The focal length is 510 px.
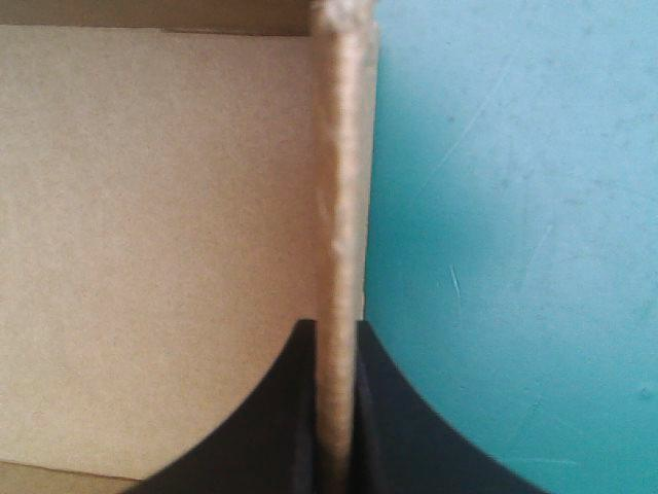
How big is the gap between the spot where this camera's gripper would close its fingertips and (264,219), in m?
0.067

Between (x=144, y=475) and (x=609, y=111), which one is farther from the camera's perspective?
(x=144, y=475)

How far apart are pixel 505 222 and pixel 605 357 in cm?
5.8

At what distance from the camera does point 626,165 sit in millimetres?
161

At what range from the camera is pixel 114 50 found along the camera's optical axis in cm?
17.0

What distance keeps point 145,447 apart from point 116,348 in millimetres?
42

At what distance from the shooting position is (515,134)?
0.163 metres

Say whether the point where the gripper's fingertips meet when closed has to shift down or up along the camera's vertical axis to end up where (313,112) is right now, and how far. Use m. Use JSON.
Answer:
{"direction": "up", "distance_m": 0.068}

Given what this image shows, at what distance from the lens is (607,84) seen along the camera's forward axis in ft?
0.516

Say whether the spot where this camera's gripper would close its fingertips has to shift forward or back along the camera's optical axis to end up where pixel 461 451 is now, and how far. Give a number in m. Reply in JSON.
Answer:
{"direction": "back", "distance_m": 0.053}

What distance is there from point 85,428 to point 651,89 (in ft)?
0.775

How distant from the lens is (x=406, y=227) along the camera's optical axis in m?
0.174

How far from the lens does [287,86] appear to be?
164 millimetres

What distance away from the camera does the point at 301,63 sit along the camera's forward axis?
0.532 feet

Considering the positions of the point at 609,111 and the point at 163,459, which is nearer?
the point at 609,111

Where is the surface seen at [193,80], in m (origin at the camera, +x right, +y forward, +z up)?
(-0.044, 0.168, 0.047)

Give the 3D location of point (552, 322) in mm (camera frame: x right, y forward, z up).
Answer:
(77, 175, -34)

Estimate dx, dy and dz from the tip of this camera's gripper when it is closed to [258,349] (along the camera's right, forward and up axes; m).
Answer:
(-0.027, 0.066, -0.015)

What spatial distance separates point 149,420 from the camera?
201 millimetres

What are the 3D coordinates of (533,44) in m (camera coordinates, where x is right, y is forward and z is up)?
(0.063, 0.157, 0.055)

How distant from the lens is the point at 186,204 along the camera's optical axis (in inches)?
7.02

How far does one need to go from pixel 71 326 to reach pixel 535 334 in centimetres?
17.1

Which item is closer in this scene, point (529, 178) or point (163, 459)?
point (529, 178)

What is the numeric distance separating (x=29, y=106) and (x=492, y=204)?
0.162m

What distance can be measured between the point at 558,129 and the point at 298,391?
0.404ft
